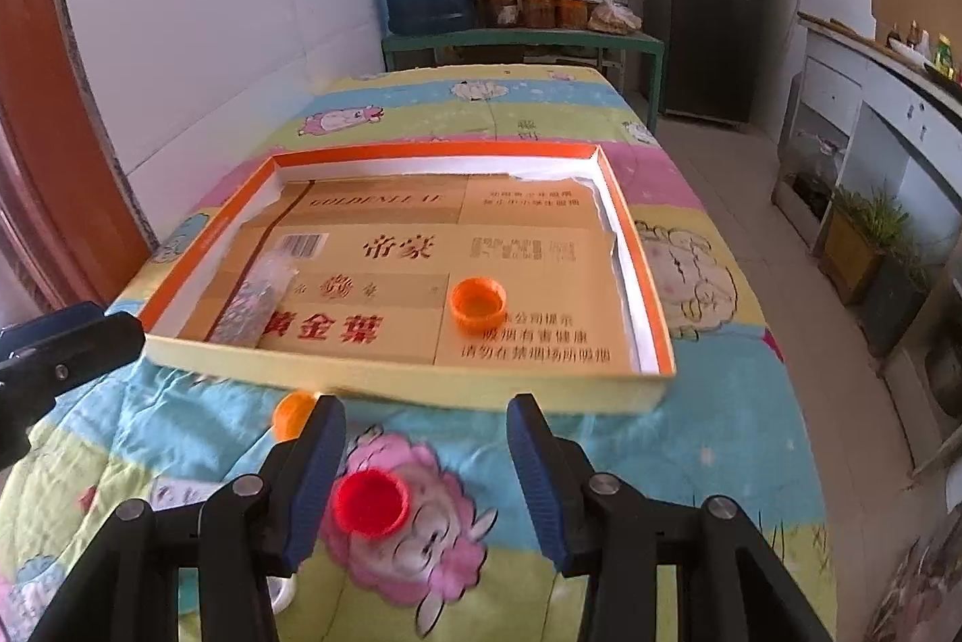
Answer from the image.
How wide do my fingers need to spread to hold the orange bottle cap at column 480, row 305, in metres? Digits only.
0.031

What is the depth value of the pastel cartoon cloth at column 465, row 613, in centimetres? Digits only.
12.3

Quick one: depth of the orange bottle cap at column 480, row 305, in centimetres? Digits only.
23.0

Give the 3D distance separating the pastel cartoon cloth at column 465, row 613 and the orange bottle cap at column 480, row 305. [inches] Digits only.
6.2

